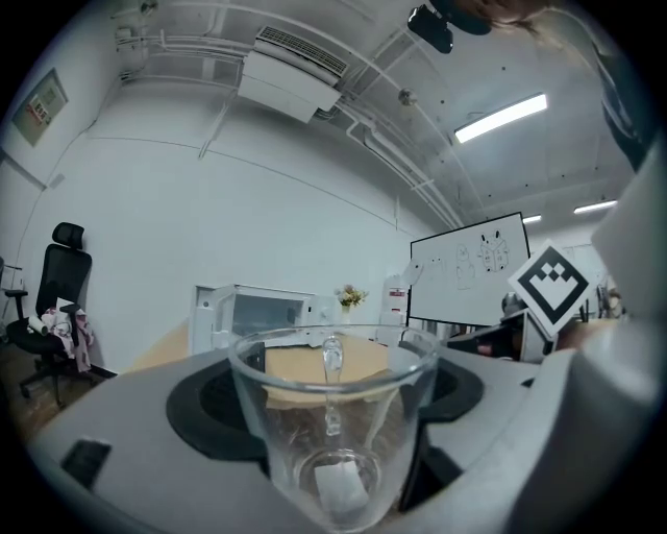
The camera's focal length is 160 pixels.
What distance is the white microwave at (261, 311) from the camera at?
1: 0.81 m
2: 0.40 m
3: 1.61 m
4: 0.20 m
1

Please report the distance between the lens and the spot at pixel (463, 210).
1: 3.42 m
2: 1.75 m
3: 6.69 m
1

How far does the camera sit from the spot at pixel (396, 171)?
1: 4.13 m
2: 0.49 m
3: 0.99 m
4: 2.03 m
4

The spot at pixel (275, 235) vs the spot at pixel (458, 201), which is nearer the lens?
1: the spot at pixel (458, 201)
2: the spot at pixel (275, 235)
2

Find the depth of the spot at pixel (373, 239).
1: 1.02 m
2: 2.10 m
2

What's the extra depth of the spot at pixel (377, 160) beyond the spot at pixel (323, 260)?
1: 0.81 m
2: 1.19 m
1

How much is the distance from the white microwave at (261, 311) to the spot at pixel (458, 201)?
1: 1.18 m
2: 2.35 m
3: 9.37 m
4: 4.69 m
4

